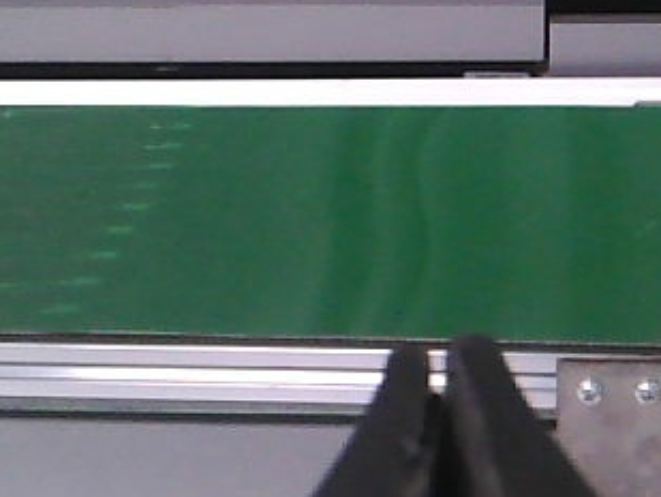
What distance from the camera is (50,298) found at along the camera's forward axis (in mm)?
338

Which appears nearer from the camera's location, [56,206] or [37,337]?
[37,337]

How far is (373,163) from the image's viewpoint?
1.289 feet

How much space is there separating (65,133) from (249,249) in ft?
0.398

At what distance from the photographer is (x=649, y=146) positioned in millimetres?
387

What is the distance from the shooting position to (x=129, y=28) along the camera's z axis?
2.076 feet

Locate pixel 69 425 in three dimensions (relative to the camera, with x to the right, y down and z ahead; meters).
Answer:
(-0.092, 0.062, 0.400)

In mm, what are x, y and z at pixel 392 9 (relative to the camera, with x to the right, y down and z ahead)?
(36, -139, 605)

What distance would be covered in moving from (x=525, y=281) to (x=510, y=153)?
0.081 metres

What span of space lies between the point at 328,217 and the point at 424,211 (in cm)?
3.3

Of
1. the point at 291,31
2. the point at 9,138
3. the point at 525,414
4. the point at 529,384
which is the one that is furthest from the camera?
the point at 291,31

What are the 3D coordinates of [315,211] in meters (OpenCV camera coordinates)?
(-0.005, -0.013, 0.369)

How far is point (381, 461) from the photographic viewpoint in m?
0.090

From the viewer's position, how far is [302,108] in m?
0.435

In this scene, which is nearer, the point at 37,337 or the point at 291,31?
the point at 37,337

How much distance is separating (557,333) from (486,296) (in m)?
0.027

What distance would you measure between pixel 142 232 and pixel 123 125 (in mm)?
84

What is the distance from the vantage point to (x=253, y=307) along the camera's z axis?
1.065 feet

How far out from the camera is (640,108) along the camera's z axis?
413mm

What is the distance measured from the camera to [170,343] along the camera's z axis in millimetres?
316

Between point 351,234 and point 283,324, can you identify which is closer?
point 283,324

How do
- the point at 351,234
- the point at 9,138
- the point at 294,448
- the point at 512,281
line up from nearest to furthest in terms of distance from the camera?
the point at 512,281
the point at 351,234
the point at 294,448
the point at 9,138

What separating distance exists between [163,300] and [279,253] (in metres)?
0.040
